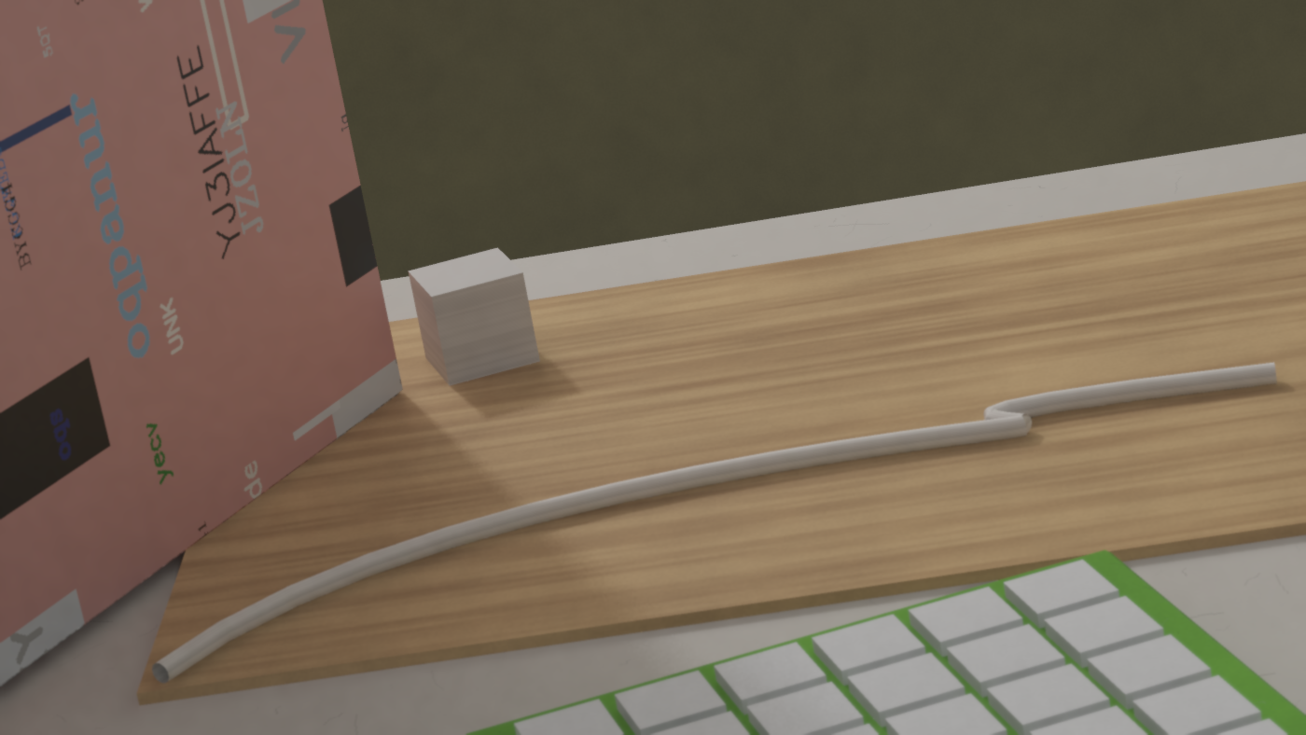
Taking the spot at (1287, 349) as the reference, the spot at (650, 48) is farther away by 49cm.
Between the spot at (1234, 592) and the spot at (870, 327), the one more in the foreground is the spot at (1234, 592).
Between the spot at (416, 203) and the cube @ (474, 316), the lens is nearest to the cube @ (474, 316).
